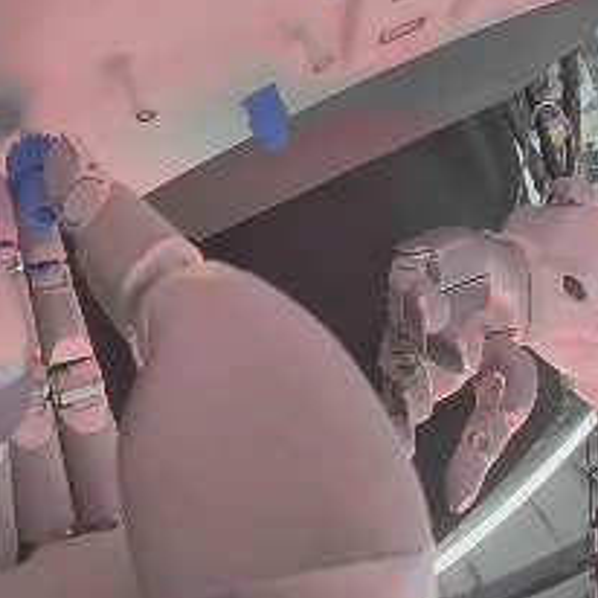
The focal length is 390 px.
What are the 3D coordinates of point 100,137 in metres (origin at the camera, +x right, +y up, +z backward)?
(-0.088, 0.062, -0.158)

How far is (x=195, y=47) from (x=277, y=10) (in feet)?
0.110

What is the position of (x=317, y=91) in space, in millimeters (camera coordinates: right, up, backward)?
(17, 103, -240)

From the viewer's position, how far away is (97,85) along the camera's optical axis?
120 mm

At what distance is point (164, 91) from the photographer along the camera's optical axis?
0.150 m

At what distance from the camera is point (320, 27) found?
16.3 cm

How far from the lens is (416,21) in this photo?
178 millimetres

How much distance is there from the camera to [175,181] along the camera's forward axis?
11.30 inches

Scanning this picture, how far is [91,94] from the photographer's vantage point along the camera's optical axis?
0.122 metres

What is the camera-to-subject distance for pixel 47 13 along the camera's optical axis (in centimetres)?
7.6

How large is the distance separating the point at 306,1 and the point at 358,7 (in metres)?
0.022

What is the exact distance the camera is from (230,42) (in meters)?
0.142

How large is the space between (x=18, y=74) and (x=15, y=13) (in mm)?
25

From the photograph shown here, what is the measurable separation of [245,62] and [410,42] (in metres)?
0.103

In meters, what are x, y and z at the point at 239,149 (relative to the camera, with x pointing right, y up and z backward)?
(-0.042, 0.091, -0.288)

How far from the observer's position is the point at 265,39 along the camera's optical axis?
0.153 meters
